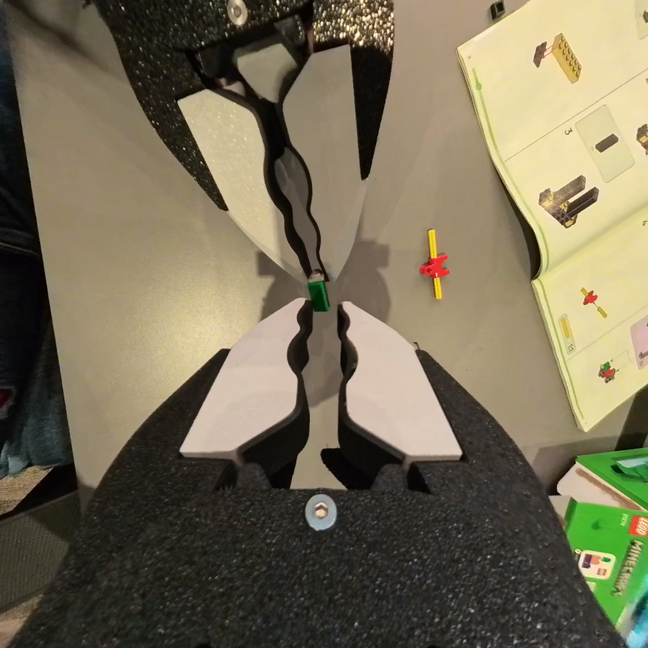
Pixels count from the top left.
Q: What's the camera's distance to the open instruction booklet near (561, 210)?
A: Approx. 0.219 meters.
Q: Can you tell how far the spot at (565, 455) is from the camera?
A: Approx. 0.318 meters.
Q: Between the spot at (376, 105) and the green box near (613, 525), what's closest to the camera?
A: The spot at (376, 105).
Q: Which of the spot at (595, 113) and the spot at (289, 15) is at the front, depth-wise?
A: The spot at (289, 15).
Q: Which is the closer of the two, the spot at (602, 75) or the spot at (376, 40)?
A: The spot at (376, 40).
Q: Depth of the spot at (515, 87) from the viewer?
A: Approx. 0.203 meters.
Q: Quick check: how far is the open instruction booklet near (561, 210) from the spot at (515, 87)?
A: Approx. 0.099 meters.
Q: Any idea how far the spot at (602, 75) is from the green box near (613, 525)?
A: Approx. 0.389 meters.
